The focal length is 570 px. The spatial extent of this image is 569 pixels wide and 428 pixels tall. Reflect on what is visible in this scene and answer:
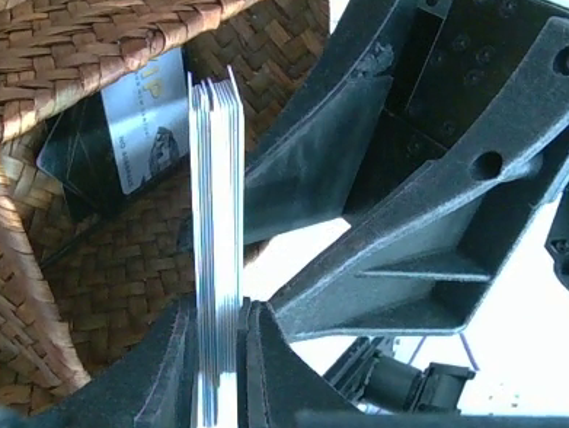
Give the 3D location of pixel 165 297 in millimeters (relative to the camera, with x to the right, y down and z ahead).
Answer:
(-45, 32, 211)

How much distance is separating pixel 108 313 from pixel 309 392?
141 millimetres

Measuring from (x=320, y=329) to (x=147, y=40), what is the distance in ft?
0.314

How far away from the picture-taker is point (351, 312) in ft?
0.579

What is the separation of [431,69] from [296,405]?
147 millimetres

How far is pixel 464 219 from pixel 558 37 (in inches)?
2.28

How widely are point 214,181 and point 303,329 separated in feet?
0.210

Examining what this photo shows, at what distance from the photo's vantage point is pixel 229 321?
0.134 metres

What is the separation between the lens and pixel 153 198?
10.53 inches

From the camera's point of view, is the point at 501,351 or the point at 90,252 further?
the point at 501,351

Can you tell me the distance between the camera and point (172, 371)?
0.092m

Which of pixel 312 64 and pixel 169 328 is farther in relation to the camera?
pixel 312 64

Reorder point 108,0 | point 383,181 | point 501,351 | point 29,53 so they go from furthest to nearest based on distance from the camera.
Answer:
point 501,351
point 383,181
point 108,0
point 29,53

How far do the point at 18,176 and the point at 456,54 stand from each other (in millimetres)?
161

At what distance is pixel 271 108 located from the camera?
0.859 ft

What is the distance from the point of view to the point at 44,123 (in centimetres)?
21.3

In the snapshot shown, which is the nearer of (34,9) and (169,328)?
(169,328)

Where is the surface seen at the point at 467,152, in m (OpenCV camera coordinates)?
(0.050, -0.017, 0.162)

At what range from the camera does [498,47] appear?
0.179m

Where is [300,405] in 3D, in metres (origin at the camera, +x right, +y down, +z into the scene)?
(0.002, 0.027, 0.079)

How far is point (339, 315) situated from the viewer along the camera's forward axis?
6.82 inches

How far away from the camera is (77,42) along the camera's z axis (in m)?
0.156

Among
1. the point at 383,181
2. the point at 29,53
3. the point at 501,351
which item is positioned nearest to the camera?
the point at 29,53
